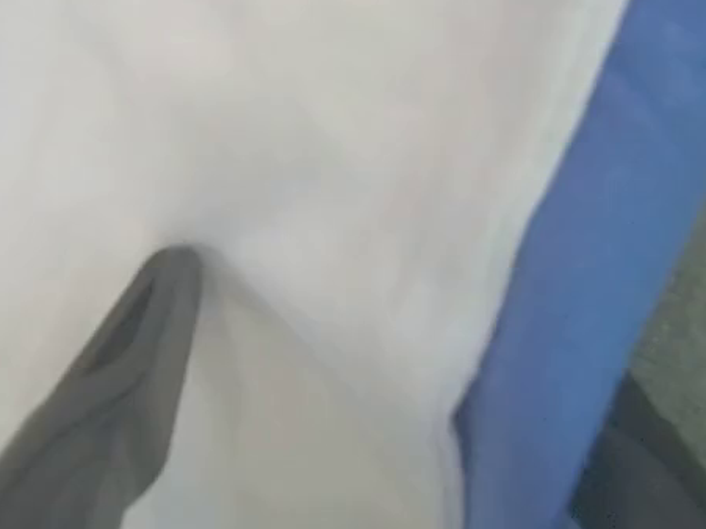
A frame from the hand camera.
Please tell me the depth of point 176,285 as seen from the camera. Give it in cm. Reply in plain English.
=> Point 176,285 sits 10.2 centimeters from the camera.
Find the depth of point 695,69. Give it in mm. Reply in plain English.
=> Point 695,69 appears at a camera distance of 81 millimeters.
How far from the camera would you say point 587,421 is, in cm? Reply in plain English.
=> The range from the camera to point 587,421 is 8.6 centimeters.
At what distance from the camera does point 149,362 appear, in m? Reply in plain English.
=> The camera is separated from point 149,362 by 0.089 meters.
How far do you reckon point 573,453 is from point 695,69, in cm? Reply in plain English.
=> The 3D distance between point 573,453 and point 695,69 comes to 4.3 centimeters.
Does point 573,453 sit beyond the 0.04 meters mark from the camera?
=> Yes.
